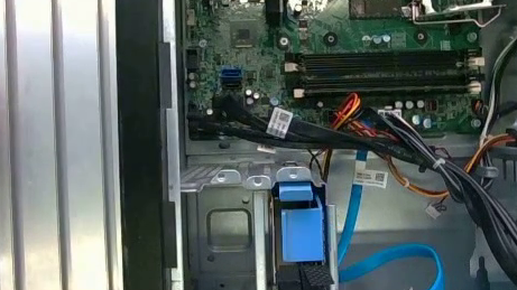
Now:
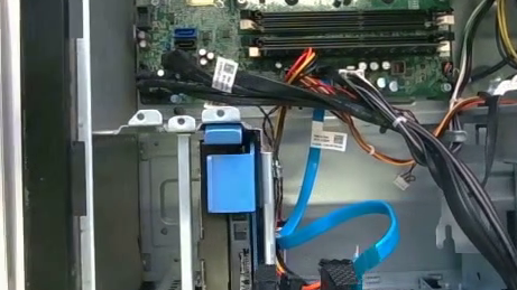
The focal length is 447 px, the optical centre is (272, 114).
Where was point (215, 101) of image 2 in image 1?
[268, 144]
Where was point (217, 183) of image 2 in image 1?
[290, 235]
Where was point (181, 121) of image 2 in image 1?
[257, 180]
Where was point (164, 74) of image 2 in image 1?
[215, 115]
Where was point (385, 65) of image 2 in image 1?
[419, 103]
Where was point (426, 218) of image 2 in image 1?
[458, 246]
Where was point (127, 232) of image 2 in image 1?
hidden
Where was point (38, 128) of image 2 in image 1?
[135, 191]
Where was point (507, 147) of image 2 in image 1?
out of view
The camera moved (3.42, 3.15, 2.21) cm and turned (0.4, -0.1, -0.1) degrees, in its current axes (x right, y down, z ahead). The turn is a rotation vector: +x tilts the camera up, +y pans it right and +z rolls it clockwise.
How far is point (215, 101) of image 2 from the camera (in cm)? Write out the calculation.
In image 1: (268, 144)
Lens distortion: small
Without the rotation = (268, 144) rotated by (-0.4, 0.1, 0.1) degrees = (269, 147)
Shift in x = 269 − 215 = 54 px
Pixels from centre = 269 − 272 = -3 px
Depth = (focal length × move right − pixels from centre × move ahead) ÷ shift = (447 × 3.42 − (-3) × 2.21) ÷ 54 = (1528.74 − (-6.63)) ÷ 54 = 1535.37 ÷ 54 = 28.4 cm
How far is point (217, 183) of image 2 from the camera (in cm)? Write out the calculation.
In image 1: (290, 235)
Lens distortion: small
Without the rotation = (290, 235) rotated by (-0.4, 0.1, 0.1) degrees = (291, 238)
Shift in x = 291 − 217 = 74 px
Pixels from centre = 291 − 272 = 19 px
Depth = (focal length × move right − pixels from centre × move ahead) ÷ shift = (447 × 3.42 − 19 × 2.21) ÷ 74 = (1528.74 − 41.99) ÷ 74 = 1486.75 ÷ 74 = 20.1 cm
